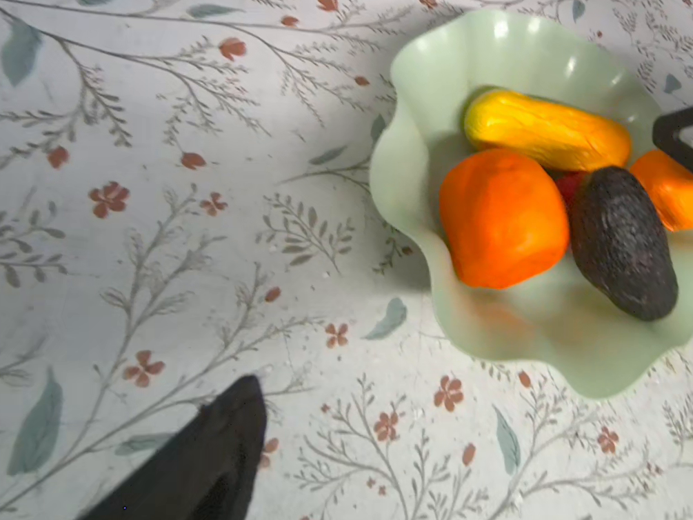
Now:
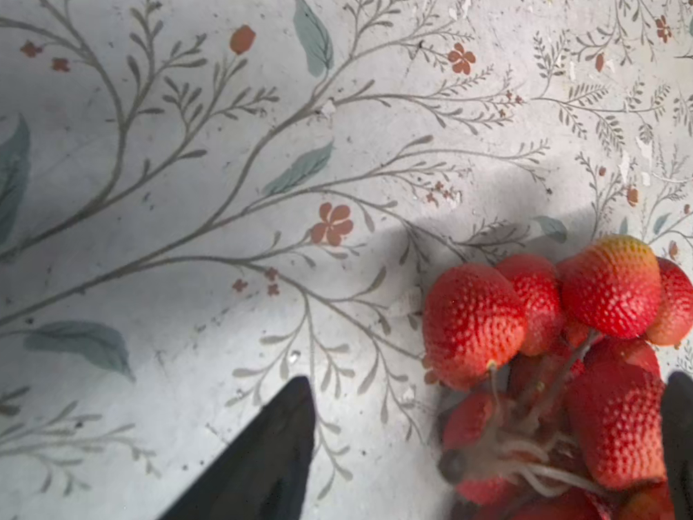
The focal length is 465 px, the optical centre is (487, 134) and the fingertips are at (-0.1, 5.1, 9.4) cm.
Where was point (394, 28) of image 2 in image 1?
[558, 424]
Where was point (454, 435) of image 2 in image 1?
out of view
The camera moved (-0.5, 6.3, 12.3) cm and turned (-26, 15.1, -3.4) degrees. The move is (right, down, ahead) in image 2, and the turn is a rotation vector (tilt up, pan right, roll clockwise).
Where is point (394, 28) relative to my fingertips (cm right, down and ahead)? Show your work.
In image 1: (558, 424)
Lens distortion: small, but non-square pixels can throw off triangulation
Depth ≈ 19.1 cm
Right of the camera ≈ -3.8 cm
Down from the camera ≈ -4.1 cm
From the fingertips = (right, down, depth) - fingertips = (-3.8, -4.1, 19.1) - (-0.1, 5.1, 9.4) = (-3.7, -9.2, 9.7) cm
Would closing now pinch that exact spot? no
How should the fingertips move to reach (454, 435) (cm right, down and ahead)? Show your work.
In image 1: out of view, so can't triangulate
Depth ≈ 17.9 cm
Right of the camera ≈ -1.3 cm
Down from the camera ≈ 10.8 cm
From the fingertips = (right, down, depth) - fingertips = (-1.3, 10.8, 17.9) - (-0.1, 5.1, 9.4) = (-1.2, 5.7, 8.5) cm
Would closing now pinch that exact spot? no
